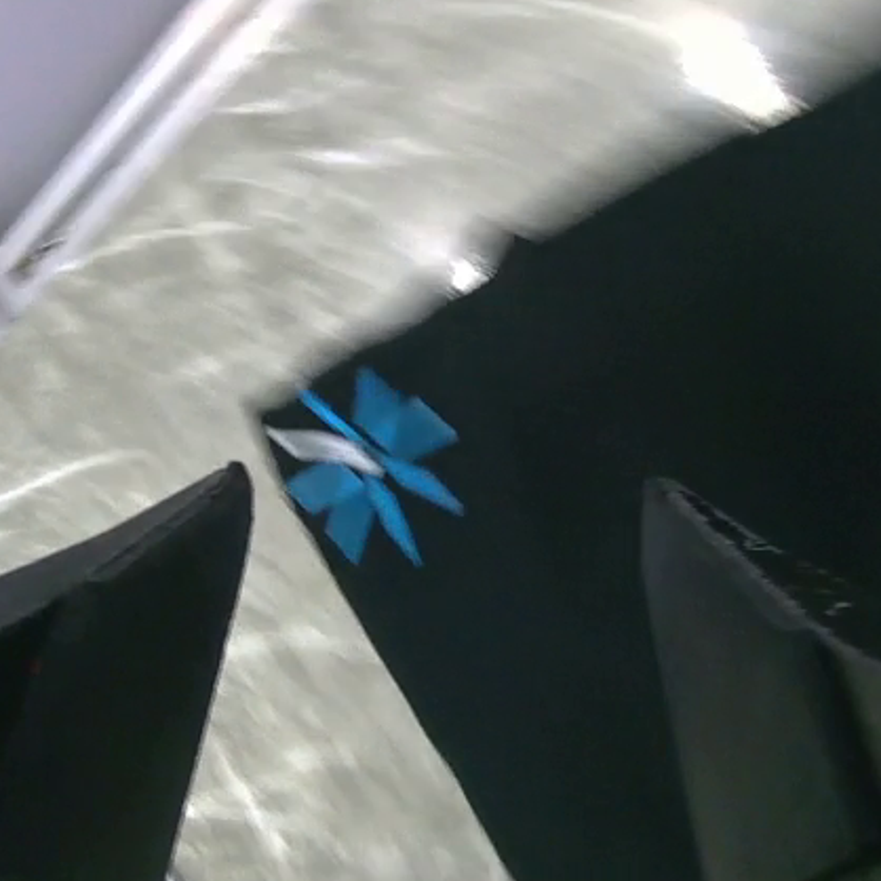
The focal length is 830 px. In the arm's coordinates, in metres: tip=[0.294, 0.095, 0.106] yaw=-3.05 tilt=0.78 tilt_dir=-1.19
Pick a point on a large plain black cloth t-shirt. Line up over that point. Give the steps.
Large plain black cloth t-shirt: pixel (818, 308)
Spot straight below the gripper: (547, 413)
Offset right in the image ≈ 0.071 m
Offset up in the image ≈ 0.032 m
Image right, in the arm's axes = (cos(yaw), sin(yaw)) = (cos(-3.05), sin(-3.05)) = (-0.996, -0.091)
Image up, in the arm's axes = (-sin(yaw), cos(yaw)) = (0.091, -0.996)
Move = offset right · image right + offset up · image up = 0.071 · (-0.996, -0.091) + 0.032 · (0.091, -0.996) = (-0.068, -0.038) m
Target = tip + move = (0.294, 0.095) + (-0.068, -0.038) = (0.226, 0.057) m
Distance to move = √((-0.068)² + (-0.038)²) = 0.078 m
Lined up before moving (within 0.02 m)? 0.078 ≥ 0.02, so no
